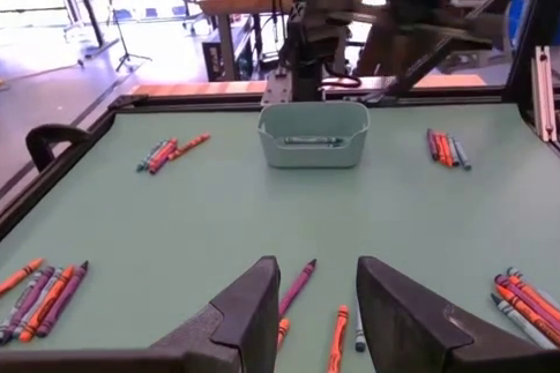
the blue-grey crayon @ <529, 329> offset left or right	20.2 centimeters right
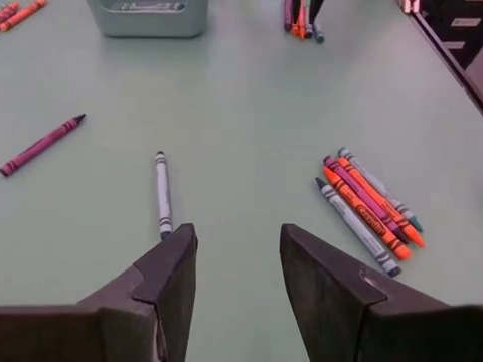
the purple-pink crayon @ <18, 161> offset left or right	18.0 centimeters left
